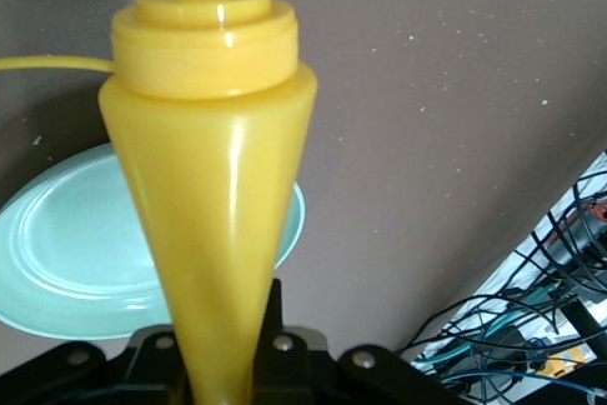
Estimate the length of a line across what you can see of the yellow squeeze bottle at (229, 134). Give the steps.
True size ≈ 4.0 cm
Opposite edges: (101, 108), (302, 150)
Size in pixels = sqrt((302 - 101)^2 + (150 - 108)^2) = 205 px
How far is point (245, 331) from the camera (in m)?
0.108
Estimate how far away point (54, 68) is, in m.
0.217
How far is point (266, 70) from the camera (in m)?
0.089
